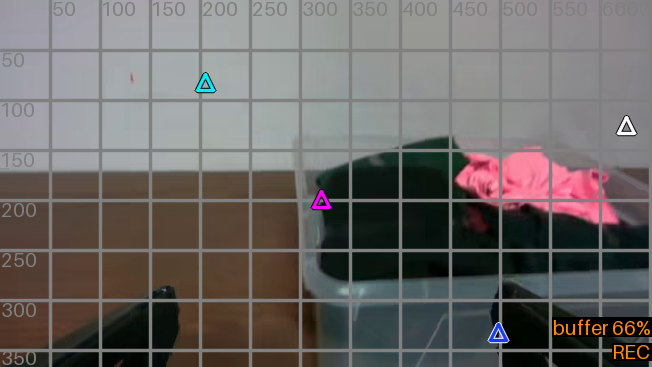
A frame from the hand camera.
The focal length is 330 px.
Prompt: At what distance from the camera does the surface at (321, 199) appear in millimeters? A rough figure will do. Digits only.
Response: 312

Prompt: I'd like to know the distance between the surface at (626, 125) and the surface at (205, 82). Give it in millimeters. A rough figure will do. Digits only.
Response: 907

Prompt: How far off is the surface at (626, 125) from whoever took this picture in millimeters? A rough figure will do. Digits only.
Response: 747

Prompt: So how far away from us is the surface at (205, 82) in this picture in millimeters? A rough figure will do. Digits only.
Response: 551

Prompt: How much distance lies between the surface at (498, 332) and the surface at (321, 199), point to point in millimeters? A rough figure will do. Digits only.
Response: 226

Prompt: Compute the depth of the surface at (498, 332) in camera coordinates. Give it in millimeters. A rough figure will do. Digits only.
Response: 95

